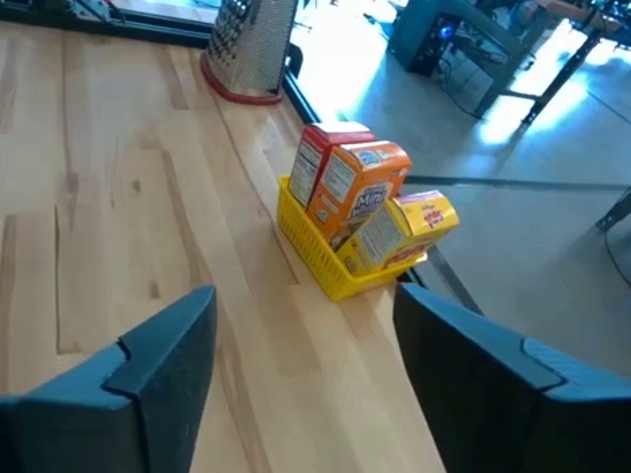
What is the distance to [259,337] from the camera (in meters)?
0.403

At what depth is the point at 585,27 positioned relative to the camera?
3058 millimetres

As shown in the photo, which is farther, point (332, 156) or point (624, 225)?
point (624, 225)

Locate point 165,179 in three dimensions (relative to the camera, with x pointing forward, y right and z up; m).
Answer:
(0.501, -0.177, 0.067)

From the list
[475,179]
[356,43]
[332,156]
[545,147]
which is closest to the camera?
[332,156]

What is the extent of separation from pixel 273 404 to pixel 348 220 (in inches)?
7.31

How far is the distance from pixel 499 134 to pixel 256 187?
3.043m

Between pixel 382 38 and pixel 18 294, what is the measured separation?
398.4 centimetres

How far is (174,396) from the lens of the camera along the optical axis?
7.2 centimetres

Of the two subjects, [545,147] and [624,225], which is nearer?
[624,225]

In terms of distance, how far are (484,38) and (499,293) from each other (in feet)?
7.249

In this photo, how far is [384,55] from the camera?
354.2cm

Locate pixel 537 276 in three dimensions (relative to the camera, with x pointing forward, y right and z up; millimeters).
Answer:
(2183, 1042, -190)

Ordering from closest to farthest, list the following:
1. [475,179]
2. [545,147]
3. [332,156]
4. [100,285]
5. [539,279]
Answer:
[100,285] < [332,156] < [539,279] < [475,179] < [545,147]

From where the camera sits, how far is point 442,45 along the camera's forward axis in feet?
11.070

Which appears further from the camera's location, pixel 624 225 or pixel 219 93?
pixel 624 225

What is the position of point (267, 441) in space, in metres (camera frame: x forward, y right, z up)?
(0.342, -0.038, -0.160)

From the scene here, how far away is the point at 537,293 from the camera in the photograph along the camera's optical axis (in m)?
2.102

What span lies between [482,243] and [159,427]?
2301 millimetres

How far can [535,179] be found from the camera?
2894mm

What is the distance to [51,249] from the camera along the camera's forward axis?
1.255ft

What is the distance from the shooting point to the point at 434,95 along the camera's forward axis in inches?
130.25

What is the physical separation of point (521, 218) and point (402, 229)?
235.4 cm
